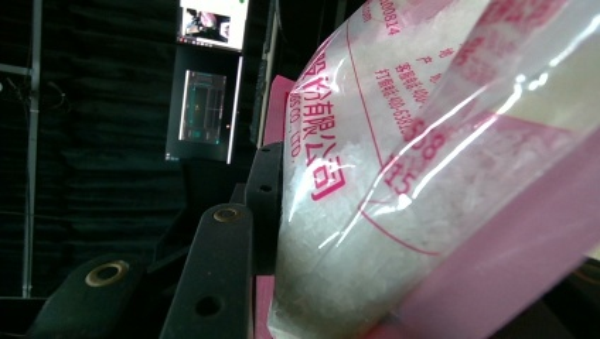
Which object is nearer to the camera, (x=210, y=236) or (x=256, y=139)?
(x=210, y=236)

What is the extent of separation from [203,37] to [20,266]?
2.007 metres

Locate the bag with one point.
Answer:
[423, 141]

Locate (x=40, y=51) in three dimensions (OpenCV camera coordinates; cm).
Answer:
(-153.6, -70.1, 180.4)

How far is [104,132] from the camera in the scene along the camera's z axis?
192.5 cm

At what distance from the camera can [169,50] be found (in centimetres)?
183.3

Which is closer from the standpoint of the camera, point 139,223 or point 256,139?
point 256,139

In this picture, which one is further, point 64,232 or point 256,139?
point 64,232

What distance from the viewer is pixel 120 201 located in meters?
2.020

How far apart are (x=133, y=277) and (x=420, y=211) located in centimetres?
5.8

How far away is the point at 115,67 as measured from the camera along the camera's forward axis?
1.851 meters

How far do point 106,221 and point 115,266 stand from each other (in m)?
2.362

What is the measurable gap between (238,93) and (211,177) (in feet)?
1.666

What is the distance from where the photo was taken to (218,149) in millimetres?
1843

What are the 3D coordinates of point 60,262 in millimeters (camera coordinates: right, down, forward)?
(-1636, 631, 2078)

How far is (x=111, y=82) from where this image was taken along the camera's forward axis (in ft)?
6.128

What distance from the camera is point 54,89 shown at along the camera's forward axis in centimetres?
186.0

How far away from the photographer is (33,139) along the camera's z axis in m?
1.904
